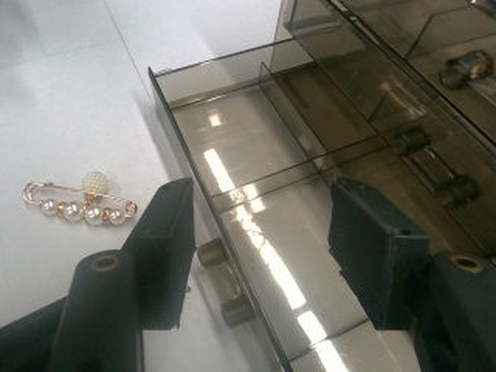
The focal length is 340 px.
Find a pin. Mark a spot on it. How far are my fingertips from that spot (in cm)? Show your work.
Where the fingertips would meet: pixel (260, 205), depth: about 11.2 cm
Pin: pixel (75, 211), depth: about 15.6 cm
Forward = object depth - fingertip depth = 15.6 - 11.2 = 4.4 cm
Right of the fingertips: about -8.2 cm
Down from the fingertips: about 0.6 cm
Straight-line distance = sqrt(forward^2 + right^2 + down^2) = sqrt(4.4^2 + (-8.2)^2 + 0.6^2) = 9.3 cm
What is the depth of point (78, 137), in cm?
18.6
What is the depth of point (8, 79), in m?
0.20
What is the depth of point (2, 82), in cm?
20.3
